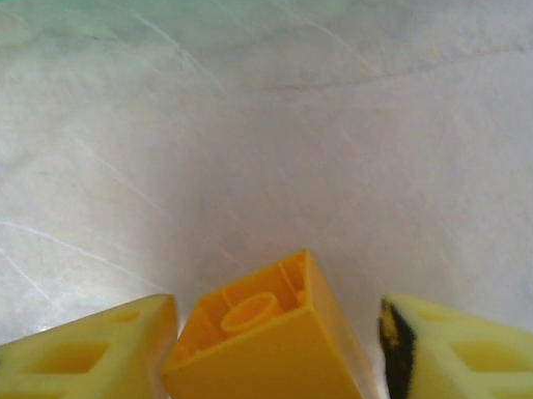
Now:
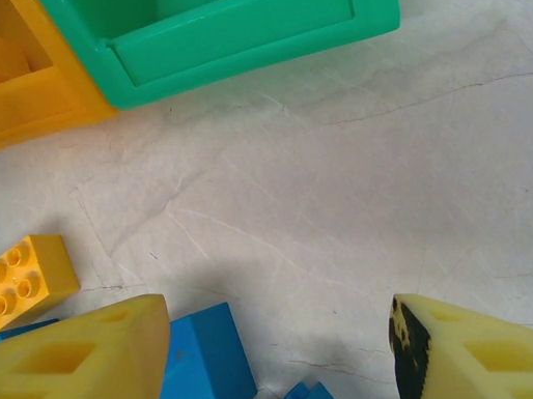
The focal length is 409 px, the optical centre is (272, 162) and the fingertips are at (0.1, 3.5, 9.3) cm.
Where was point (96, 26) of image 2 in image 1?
out of view
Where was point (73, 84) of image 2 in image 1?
out of view
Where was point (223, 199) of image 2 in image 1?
[72, 207]
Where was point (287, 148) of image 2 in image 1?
[188, 127]
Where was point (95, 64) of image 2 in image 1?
out of view
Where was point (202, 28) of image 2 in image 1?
out of view
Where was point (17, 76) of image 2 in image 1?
out of view
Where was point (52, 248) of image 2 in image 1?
out of view
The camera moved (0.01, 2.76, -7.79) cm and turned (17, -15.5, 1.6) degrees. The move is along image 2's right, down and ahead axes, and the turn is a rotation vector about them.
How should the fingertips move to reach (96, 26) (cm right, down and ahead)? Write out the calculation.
Same point in image 1: out of view, so can't triangulate
Depth ~ 15.6 cm
Right of the camera = (x - centre x) * depth / focal length = (96 - 272) * 15.6 / 409 = -6.7 cm
Down from the camera = (y - centre y) * depth / focal length = (26 - 162) * 15.6 / 409 = -5.2 cm
Offset = (right, down, depth) - fingertips = (-6.7, -5.2, 15.6) - (0.1, 3.5, 9.3) = (-6.8, -8.7, 6.3) cm
Would closing now pinch that exact spot? no
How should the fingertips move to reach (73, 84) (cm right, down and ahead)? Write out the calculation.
Same point in image 1: out of view, so can't triangulate
Depth ~ 16.7 cm
Right of the camera = (x - centre x) * depth / focal length = (73 - 272) * 16.7 / 409 = -8.1 cm
Down from the camera = (y - centre y) * depth / focal length = (84 - 162) * 16.7 / 409 = -3.2 cm
Offset = (right, down, depth) - fingertips = (-8.1, -3.2, 16.7) - (0.1, 3.5, 9.3) = (-8.2, -6.7, 7.4) cm
Would closing now pinch that exact spot? no
